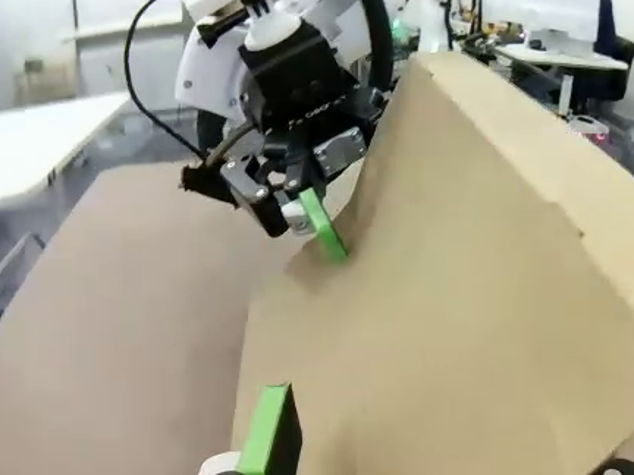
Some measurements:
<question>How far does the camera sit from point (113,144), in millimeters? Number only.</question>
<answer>3343</answer>
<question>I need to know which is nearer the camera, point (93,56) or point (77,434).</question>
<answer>point (77,434)</answer>
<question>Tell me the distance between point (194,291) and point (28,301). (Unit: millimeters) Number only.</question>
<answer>177</answer>
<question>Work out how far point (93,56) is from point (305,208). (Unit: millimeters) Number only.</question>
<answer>3578</answer>
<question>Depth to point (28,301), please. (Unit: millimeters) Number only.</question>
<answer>482</answer>
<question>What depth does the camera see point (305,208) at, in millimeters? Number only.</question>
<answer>278</answer>
